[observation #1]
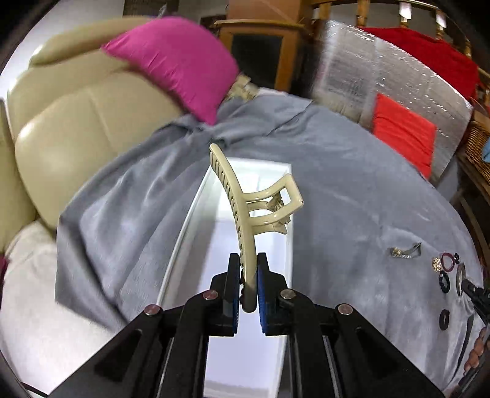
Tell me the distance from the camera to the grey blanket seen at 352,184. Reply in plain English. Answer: Measured from the camera, the grey blanket seen at 352,184 is 40.7 centimeters away.
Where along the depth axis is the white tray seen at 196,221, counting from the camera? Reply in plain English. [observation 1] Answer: The white tray seen at 196,221 appears at a camera distance of 28.4 centimeters.
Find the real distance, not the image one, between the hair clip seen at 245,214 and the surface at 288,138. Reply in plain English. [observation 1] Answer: A straight line from the hair clip seen at 245,214 to the surface at 288,138 would be 49.5 centimeters long.
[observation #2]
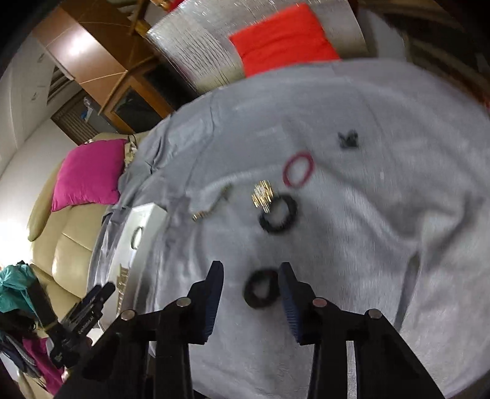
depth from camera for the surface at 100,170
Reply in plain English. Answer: The surface at 100,170 has a depth from the camera of 64.7 centimeters.
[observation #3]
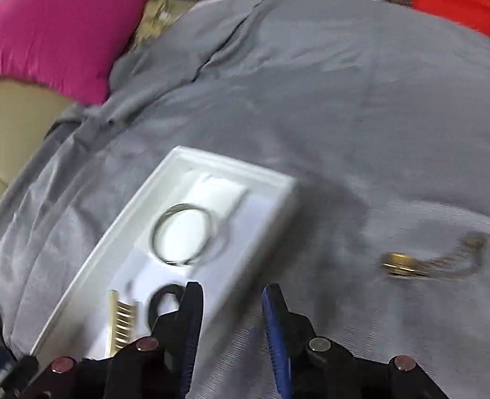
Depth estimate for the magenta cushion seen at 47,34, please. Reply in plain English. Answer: Seen from the camera, the magenta cushion seen at 47,34 lies at a depth of 37.6 centimeters.
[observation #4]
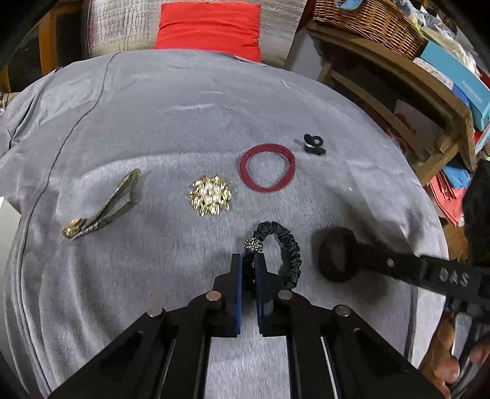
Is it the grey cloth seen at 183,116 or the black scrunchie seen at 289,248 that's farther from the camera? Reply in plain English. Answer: Of the grey cloth seen at 183,116 and the black scrunchie seen at 289,248, the camera is farther from the grey cloth.
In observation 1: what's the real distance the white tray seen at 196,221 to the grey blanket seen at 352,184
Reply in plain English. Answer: Measured in 3D, the distance from the white tray seen at 196,221 to the grey blanket seen at 352,184 is 37.1 centimeters.
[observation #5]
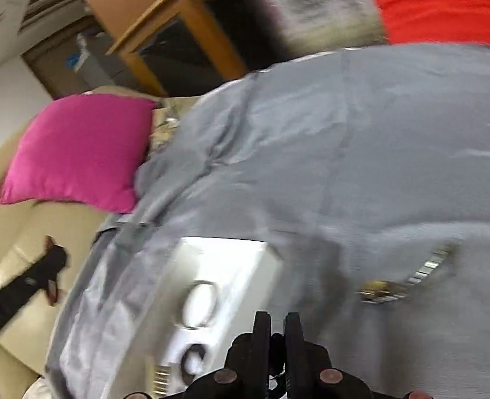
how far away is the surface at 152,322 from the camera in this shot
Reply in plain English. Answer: Along the camera's viewing axis, the surface at 152,322 is 31.9 centimeters out.
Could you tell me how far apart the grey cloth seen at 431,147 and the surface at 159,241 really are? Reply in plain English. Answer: In the real scene, the grey cloth seen at 431,147 and the surface at 159,241 are separated by 47.5 centimeters, point to point.
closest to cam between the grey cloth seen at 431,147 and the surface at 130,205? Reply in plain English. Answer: For the grey cloth seen at 431,147 versus the surface at 130,205, closer to the camera is the grey cloth seen at 431,147.
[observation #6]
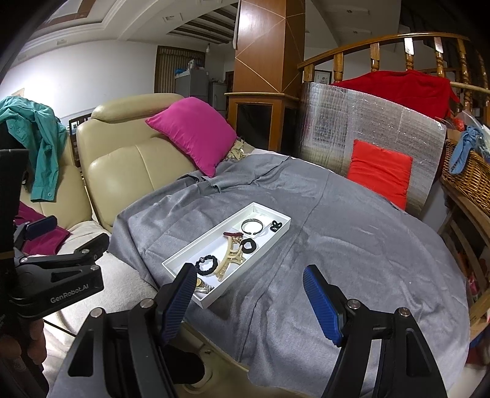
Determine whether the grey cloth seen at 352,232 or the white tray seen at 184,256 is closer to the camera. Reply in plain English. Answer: Of the grey cloth seen at 352,232 and the white tray seen at 184,256, the camera is closer to the white tray.
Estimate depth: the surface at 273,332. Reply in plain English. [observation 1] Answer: Relative to the camera, the surface at 273,332 sits at a depth of 6.6 centimeters.
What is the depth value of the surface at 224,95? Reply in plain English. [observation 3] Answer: The surface at 224,95 sits 42.6 centimeters from the camera.
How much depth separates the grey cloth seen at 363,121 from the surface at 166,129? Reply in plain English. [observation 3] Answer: The front-to-back separation from the grey cloth seen at 363,121 back to the surface at 166,129 is 8.6 centimeters.
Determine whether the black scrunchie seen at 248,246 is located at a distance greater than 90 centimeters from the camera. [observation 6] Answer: no
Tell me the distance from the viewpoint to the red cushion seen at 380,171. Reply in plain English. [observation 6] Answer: From where the picture was taken, the red cushion seen at 380,171 is about 86.1 centimeters away.
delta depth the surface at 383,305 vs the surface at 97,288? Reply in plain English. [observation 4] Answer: The difference in camera distance, the surface at 383,305 minus the surface at 97,288, is 2.4 centimeters.
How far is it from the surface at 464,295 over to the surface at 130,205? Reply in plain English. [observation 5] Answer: As the crow flies, the surface at 464,295 to the surface at 130,205 is 60.6 centimeters.
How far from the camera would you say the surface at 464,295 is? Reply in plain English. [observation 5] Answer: The scene depth at the surface at 464,295 is 17.1 centimeters.
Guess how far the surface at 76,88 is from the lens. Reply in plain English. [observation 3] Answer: The surface at 76,88 lies at roughly 42.9 centimeters from the camera.
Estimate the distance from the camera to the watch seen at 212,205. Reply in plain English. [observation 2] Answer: The watch seen at 212,205 lies at roughly 33.7 centimeters from the camera.
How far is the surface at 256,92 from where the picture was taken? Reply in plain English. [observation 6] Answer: The surface at 256,92 lies at roughly 99.4 centimeters from the camera.
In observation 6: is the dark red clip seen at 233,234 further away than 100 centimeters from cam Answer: no
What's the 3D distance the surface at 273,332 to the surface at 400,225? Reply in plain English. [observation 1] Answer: The estimated distance from the surface at 400,225 to the surface at 273,332 is 44.0 centimeters.
